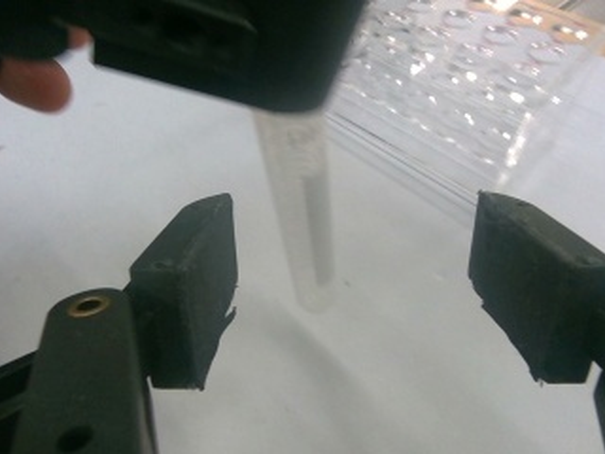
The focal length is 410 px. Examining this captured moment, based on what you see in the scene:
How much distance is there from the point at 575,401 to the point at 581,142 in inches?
6.55

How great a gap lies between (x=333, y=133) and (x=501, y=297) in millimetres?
192

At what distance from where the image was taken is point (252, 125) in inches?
10.72

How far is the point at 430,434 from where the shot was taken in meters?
0.156

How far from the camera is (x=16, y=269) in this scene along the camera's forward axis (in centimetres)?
21.1

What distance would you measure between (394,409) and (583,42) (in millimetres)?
190

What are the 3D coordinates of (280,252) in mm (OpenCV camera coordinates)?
(-11, 13, 211)

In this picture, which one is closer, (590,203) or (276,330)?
(276,330)

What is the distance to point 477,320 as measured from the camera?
0.183 meters

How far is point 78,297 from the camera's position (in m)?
0.073

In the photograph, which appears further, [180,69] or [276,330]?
[276,330]

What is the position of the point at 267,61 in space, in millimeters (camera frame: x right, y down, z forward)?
(-5, -26, 64)

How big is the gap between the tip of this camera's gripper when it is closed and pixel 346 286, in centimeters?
8.8

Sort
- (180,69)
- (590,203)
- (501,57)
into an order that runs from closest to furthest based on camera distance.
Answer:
(180,69), (501,57), (590,203)

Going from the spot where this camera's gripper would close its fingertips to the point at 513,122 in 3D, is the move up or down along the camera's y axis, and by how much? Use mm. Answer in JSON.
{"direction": "up", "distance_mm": 53}

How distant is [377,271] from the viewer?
20.1 centimetres

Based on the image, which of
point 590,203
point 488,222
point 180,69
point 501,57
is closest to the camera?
point 180,69

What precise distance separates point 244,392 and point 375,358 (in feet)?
0.184

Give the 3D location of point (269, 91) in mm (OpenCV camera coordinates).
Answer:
(-5, -22, 68)

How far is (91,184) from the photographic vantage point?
24.5 cm

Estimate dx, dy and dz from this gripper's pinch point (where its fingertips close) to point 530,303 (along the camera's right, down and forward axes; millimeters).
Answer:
(30, 9, -33)

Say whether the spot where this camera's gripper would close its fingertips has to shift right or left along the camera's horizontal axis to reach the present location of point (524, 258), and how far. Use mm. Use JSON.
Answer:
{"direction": "right", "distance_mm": 30}

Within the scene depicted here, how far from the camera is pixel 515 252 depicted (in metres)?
0.084

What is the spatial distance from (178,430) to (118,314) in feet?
0.381

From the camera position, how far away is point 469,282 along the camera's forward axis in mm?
194

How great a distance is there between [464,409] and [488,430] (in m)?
0.011
